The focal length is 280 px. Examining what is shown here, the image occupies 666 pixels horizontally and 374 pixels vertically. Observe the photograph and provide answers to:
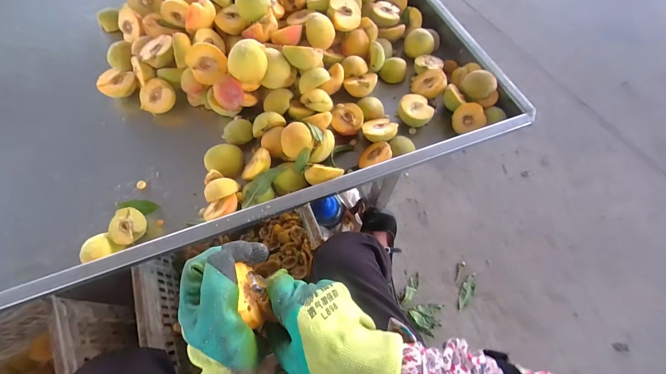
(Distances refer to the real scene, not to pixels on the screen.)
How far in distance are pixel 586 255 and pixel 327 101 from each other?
0.95 metres

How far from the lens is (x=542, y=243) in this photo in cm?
89.9

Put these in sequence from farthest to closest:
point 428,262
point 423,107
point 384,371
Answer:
point 428,262 > point 423,107 > point 384,371

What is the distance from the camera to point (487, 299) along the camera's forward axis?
80.6cm

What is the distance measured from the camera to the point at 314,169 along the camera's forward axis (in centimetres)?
44.6

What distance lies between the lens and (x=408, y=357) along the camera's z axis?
0.784ft

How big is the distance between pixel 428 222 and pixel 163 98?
0.77m

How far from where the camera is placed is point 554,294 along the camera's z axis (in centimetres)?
83.2

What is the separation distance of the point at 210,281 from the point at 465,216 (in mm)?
872

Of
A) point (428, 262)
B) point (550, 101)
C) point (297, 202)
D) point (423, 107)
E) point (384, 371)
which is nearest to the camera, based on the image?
point (384, 371)

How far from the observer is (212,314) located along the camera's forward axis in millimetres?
227

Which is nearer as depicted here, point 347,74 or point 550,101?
point 347,74

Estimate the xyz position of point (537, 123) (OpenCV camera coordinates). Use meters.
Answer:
(0.780, -0.240, 1.079)

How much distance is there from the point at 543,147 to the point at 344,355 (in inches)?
47.50

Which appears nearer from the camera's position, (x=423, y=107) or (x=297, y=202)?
(x=297, y=202)

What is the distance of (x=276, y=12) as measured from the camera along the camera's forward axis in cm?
57.3

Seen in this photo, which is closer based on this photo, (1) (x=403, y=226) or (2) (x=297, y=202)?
(2) (x=297, y=202)

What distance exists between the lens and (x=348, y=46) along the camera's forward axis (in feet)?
1.94

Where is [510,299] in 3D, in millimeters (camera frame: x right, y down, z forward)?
(513, 325, 820)

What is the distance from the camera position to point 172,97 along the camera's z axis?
1.796ft

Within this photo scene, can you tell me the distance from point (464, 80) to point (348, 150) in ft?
0.88

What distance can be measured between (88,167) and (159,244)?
0.823ft

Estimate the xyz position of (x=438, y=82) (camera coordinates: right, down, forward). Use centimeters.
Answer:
(20.2, -19.9, 54.0)
